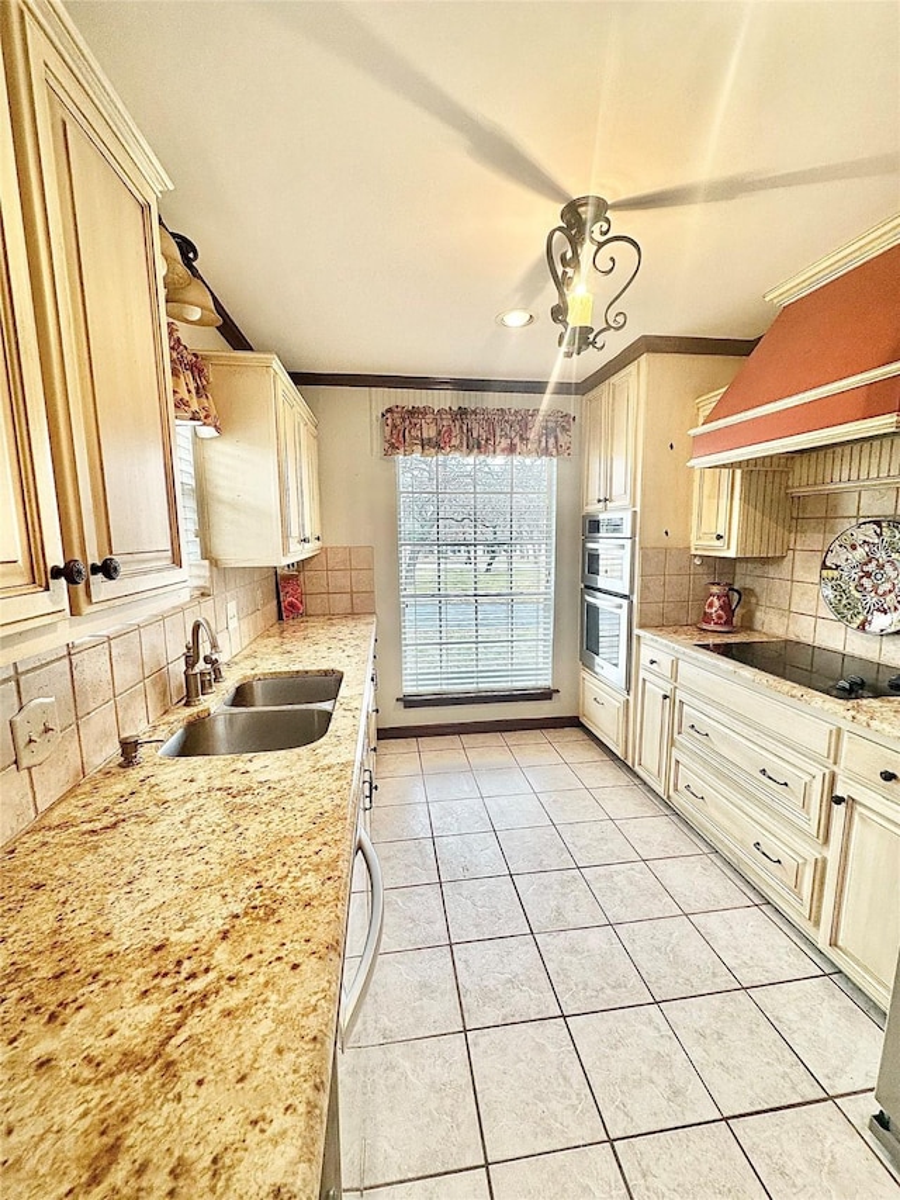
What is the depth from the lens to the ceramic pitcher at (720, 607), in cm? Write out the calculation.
Edges: (727, 583), (715, 632)
Actual span across the line of sight: about 27.6 cm
Span in the image = sqrt((727 - 715)^2 + (632 - 583)^2) = 50 px
Focal length: about 490 px
Depth = focal length * actual span / span in the image = 490 * 27.6 / 50 = 270.5 cm
